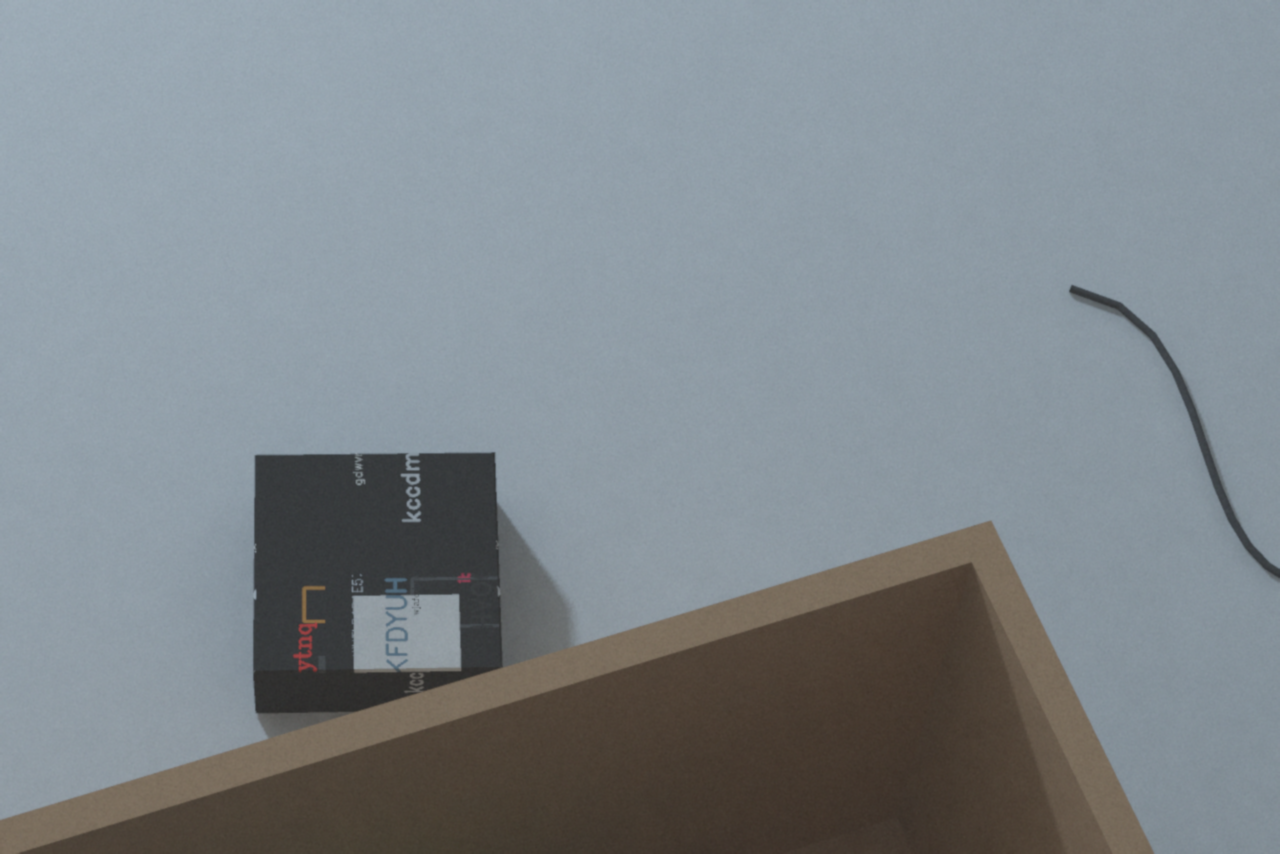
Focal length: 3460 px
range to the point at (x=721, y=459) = 46.8 in.
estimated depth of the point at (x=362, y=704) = 44.2 in.
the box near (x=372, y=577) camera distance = 44.2 in.
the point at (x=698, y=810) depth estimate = 41.5 in.
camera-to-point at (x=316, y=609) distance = 43.9 in.
